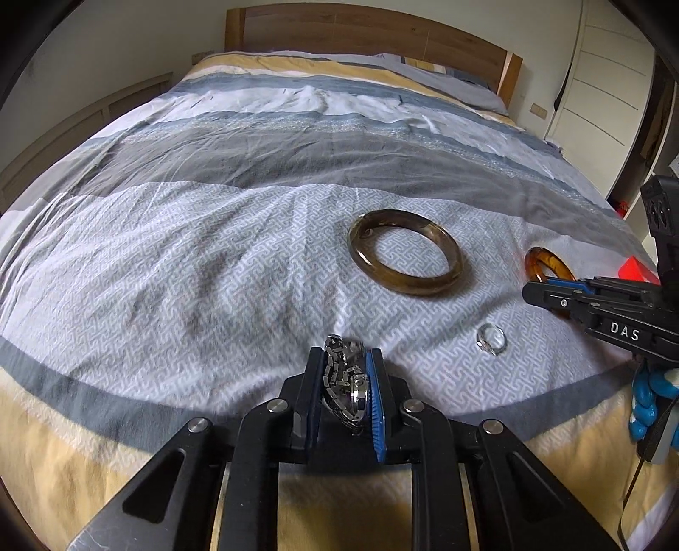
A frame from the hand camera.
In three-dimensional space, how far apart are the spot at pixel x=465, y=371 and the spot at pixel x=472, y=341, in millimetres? 19
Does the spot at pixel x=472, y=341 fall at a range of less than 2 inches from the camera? No
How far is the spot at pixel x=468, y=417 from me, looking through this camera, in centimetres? 10.3
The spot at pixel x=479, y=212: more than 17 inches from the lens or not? No
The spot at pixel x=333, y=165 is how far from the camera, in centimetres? 23.2
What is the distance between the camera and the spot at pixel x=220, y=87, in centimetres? 57.9
